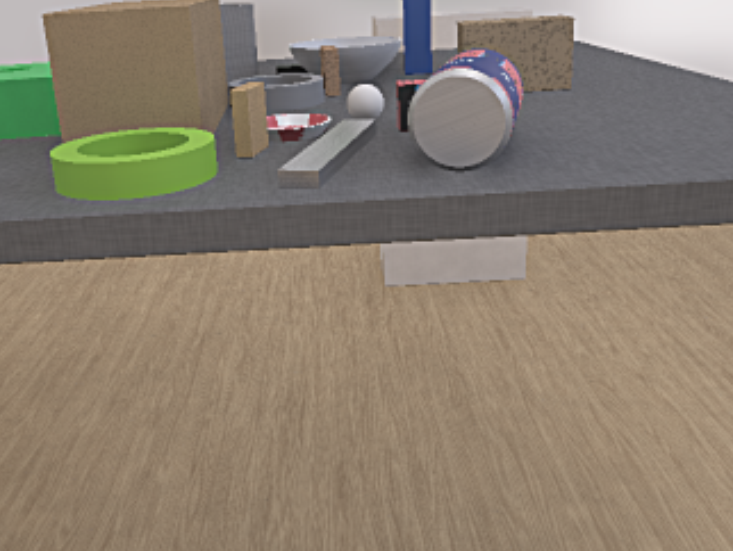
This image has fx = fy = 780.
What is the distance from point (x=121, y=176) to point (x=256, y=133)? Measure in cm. 13.0cm.
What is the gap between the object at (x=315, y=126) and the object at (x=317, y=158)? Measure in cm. 1.1cm.
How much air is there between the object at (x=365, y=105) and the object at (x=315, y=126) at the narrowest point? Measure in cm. 2.6cm.
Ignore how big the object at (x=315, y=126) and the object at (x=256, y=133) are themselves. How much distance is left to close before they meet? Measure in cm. 1.0cm.
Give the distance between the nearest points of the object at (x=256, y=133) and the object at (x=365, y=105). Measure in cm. 9.9cm.
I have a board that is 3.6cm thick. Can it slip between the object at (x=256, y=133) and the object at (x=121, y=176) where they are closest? No.
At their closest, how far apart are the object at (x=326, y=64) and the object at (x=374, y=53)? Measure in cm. 1.3cm.
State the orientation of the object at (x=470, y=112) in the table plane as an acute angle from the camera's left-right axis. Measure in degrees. 76°.
